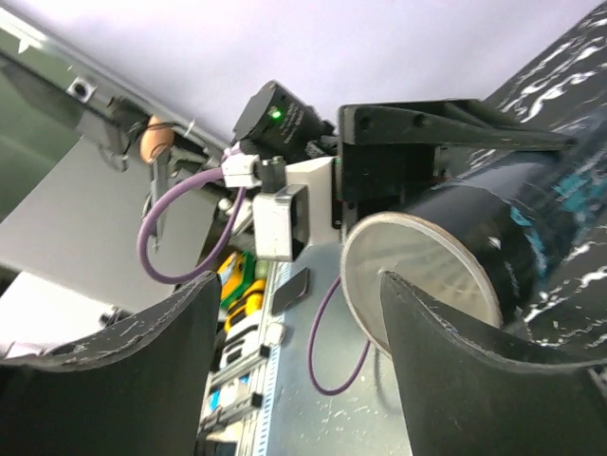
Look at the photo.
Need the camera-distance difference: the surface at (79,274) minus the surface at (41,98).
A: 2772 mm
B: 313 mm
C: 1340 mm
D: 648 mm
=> C
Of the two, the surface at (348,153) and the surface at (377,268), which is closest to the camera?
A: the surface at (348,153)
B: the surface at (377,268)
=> B
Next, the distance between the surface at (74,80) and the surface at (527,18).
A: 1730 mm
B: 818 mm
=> B
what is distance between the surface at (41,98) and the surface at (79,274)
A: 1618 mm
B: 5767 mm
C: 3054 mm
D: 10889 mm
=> A
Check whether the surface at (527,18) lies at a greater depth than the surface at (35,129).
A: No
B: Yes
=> A
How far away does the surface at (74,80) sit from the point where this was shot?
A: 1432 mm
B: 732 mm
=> B
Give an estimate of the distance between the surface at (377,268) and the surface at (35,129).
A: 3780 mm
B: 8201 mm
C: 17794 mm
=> A
